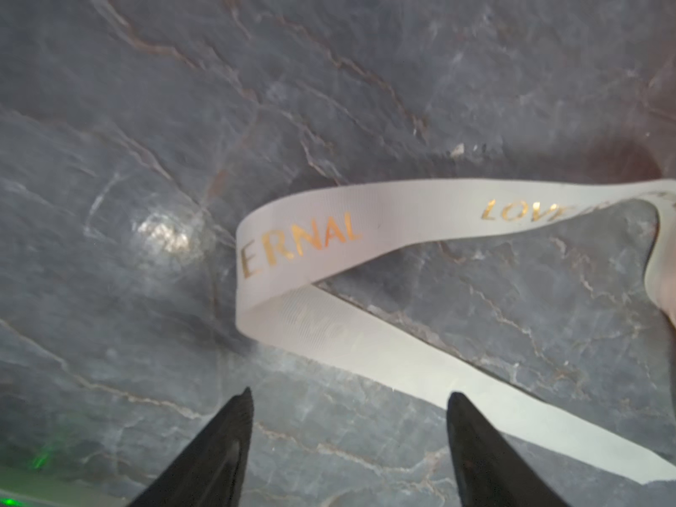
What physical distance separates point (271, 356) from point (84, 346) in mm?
65

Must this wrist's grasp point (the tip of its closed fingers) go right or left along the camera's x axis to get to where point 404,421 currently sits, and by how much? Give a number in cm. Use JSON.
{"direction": "right", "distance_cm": 3.4}

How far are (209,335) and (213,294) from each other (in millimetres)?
16

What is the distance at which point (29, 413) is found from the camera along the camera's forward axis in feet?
0.347

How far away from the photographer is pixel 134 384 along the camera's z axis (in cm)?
11.0

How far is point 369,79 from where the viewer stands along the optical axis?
0.309 feet

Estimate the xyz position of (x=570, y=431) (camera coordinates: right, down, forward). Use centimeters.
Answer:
(14.6, 10.5, 17.9)

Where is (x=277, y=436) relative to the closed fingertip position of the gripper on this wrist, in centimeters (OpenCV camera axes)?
(-2.8, 2.9, 3.7)

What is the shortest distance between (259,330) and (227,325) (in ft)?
0.040

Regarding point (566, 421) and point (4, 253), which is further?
point (566, 421)

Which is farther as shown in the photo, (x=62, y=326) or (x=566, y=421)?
(x=566, y=421)

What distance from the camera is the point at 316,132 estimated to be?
0.314 feet

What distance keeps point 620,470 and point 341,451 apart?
22.0cm

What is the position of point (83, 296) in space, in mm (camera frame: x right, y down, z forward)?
(-86, 14, 97)

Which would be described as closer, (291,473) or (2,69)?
(2,69)

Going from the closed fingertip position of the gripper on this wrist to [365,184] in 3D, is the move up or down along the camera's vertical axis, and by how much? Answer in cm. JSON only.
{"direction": "up", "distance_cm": 7.3}

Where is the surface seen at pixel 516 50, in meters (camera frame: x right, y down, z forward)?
(0.064, -0.068, 0.101)

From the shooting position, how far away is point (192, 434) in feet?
0.402

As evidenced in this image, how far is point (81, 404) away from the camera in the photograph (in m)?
0.109

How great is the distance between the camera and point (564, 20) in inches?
3.97

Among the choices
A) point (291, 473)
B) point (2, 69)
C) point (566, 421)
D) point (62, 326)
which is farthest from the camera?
point (566, 421)

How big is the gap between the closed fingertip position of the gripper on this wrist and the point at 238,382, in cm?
4.8

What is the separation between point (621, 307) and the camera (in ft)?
0.504

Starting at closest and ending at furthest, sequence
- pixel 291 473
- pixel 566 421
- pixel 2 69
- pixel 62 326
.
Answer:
pixel 2 69, pixel 62 326, pixel 291 473, pixel 566 421

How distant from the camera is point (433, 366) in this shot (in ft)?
0.454

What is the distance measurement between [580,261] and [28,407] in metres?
0.237

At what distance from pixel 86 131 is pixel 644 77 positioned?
0.204 metres
